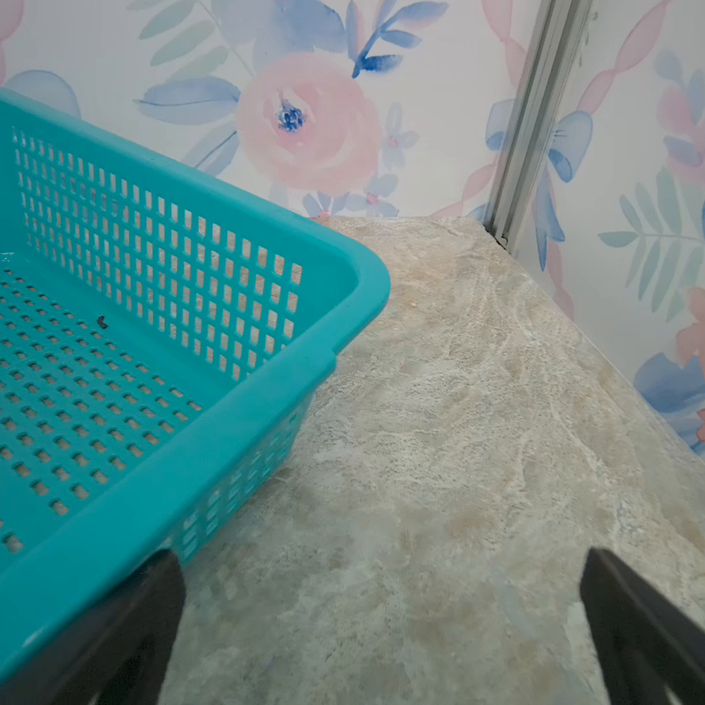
the teal basket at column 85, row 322 fingertip range = 276 mm
